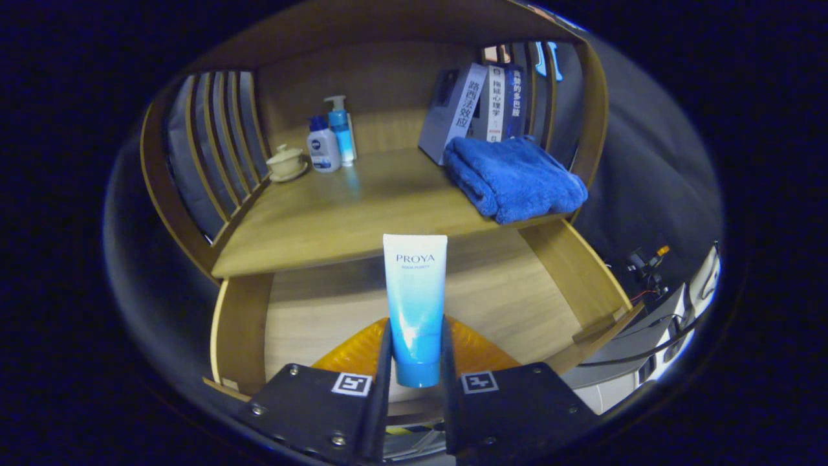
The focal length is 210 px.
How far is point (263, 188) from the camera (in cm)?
34.8
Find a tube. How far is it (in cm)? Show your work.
Position in the image: (415, 251)
Edge pixels: (389, 310), (442, 311)
Apparent span = sqrt((442 - 389)**2 + (311 - 310)**2) = 53 px
Real span ~ 3.2 cm
Distance = focal length * real span / apparent span = 210 * 3.2 / 53 = 12.7 cm
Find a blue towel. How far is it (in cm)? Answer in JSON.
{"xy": [519, 185], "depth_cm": 21.4}
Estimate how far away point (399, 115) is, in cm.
41.4
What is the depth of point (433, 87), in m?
0.369
